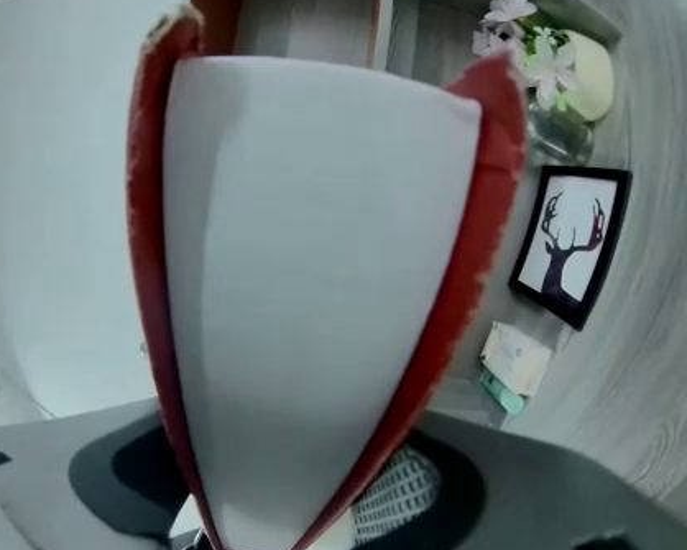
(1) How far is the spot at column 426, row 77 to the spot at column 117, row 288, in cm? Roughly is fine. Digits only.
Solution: 72
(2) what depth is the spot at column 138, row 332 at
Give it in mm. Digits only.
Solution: 460
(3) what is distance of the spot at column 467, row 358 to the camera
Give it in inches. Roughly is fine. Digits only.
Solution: 17
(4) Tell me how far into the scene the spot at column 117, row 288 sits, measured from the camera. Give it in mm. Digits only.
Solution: 415
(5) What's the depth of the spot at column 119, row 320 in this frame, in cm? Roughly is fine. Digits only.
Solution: 45
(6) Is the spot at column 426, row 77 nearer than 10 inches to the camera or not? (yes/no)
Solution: no
